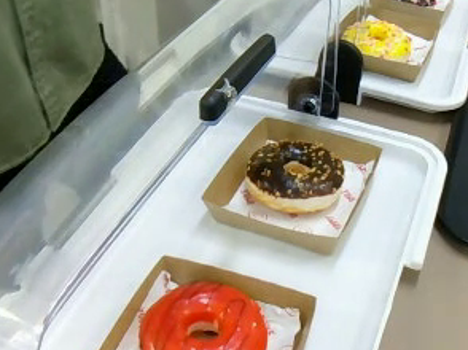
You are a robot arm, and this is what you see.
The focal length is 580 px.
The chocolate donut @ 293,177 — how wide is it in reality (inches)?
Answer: roughly 3.7 in
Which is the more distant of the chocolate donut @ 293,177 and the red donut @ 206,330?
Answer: The chocolate donut is the farther one.
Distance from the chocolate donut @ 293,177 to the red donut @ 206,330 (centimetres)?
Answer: Approximately 19.2 cm.
